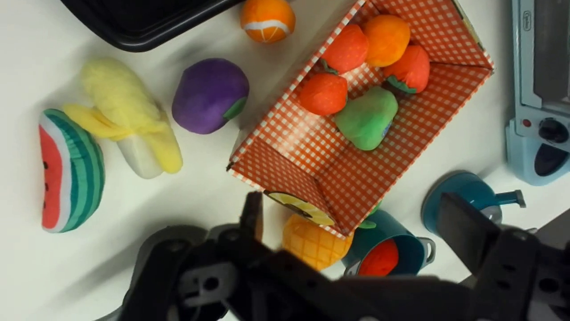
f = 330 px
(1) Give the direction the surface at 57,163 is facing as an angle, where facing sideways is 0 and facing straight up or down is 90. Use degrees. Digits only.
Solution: 59
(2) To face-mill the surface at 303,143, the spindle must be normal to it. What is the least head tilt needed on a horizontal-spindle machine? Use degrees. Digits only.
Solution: 87
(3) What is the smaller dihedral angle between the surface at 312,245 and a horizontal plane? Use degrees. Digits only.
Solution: 39
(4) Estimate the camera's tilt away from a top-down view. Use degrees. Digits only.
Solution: 31
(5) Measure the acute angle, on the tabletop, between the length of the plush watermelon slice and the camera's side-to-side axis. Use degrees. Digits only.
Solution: 77
